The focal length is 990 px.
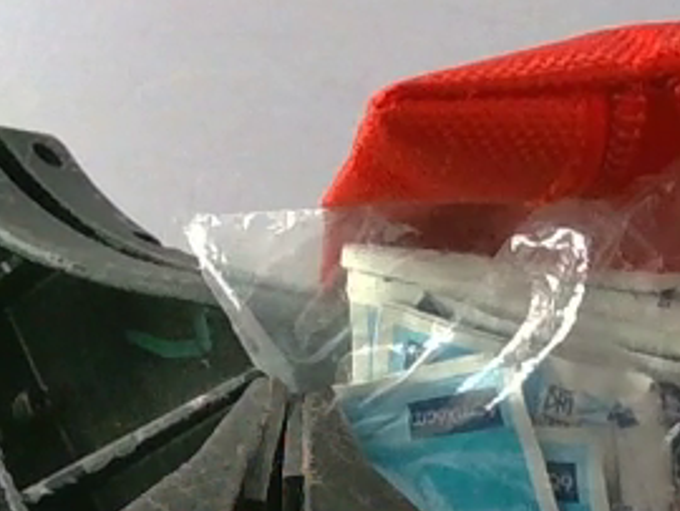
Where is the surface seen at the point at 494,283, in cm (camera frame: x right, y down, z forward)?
(2.2, 0.4, 14.2)

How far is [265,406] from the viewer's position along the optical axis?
0.129m

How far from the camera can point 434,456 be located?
144 millimetres

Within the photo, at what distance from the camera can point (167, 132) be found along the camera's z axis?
20.39 inches

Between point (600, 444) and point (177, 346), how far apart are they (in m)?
0.071

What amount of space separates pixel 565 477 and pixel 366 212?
49 millimetres

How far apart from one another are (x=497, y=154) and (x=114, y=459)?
3.26 inches

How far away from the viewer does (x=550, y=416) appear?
0.145 meters

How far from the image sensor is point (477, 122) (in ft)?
0.416

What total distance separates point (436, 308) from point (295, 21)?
15.55 inches

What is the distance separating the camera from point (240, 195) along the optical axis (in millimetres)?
535

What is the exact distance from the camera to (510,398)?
0.143 metres

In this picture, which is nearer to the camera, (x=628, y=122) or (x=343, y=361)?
(x=628, y=122)

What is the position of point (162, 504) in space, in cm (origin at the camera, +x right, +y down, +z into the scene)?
(-1.7, 2.4, 9.4)

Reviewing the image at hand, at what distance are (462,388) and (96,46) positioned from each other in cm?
40.1

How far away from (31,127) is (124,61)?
0.190 feet

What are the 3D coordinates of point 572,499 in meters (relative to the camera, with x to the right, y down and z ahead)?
(0.034, 0.036, 0.145)

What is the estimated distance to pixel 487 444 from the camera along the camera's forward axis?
144mm

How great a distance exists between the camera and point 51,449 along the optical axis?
16.8 centimetres
